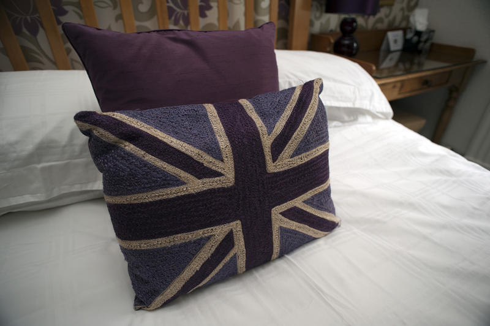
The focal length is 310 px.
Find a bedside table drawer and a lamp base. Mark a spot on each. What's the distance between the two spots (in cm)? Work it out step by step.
Bedside table drawer: pixel (424, 82), depth ≈ 133.8 cm
Lamp base: pixel (347, 38), depth ≈ 127.9 cm
Difference in the image plane ≈ 39.2 cm
Depth difference = 133.8 - 127.9 = 5.9 cm
Total distance = √(difference in the image plane² + depth difference²) = √(39.2² + 5.9²) = 39.6 cm
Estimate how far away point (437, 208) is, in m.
0.74
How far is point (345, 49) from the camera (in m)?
1.29
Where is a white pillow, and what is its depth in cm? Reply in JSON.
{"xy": [337, 85], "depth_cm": 97.8}
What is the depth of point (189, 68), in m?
0.69
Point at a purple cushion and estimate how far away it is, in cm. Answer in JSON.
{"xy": [212, 185], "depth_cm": 54.0}
